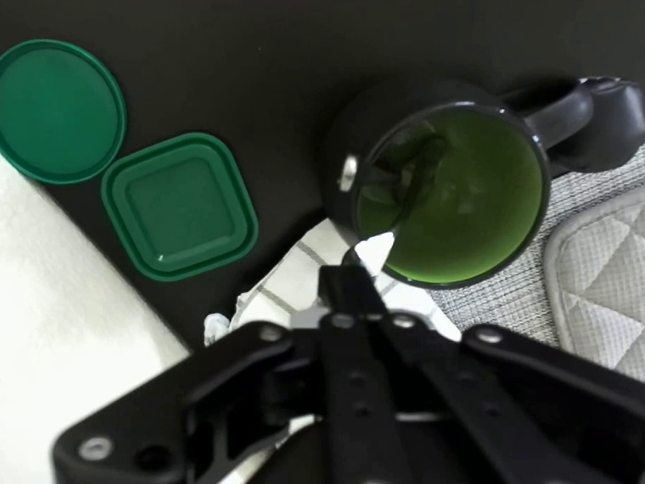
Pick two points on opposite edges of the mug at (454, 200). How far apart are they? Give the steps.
Physical size ≈ 9.7 cm
Edge pixels: (452, 286), (457, 79)
Size in pixels = √((457 − 452)² + (286 − 79)²) = 207 px
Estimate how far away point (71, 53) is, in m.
0.310
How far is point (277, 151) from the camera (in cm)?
33.0
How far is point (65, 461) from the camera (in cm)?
8.0
